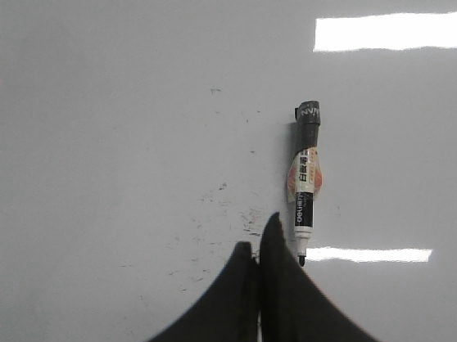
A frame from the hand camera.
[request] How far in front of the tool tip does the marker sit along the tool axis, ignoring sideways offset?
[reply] Roughly 208 mm
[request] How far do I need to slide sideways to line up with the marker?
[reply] Right: 38 mm
